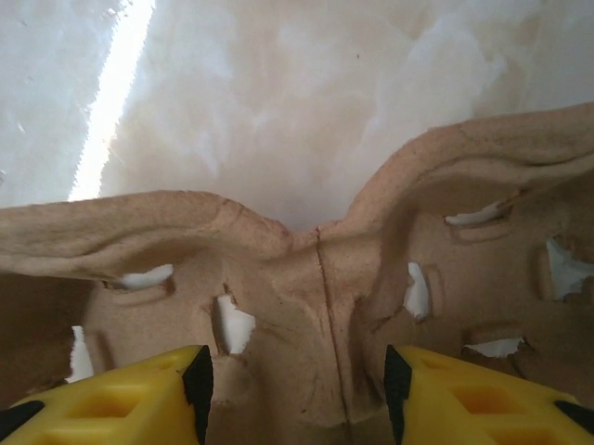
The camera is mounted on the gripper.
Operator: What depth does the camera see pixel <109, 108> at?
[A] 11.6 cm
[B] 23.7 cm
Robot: A
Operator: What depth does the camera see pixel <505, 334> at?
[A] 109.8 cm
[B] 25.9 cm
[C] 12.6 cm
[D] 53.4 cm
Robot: C
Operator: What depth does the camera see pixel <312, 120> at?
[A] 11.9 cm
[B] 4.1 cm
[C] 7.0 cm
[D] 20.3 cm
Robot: A
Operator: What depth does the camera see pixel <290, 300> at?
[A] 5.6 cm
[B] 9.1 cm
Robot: B
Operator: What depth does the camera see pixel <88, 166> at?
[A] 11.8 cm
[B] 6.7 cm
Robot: A
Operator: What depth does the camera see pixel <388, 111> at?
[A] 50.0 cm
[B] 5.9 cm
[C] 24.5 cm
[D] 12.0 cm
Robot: D
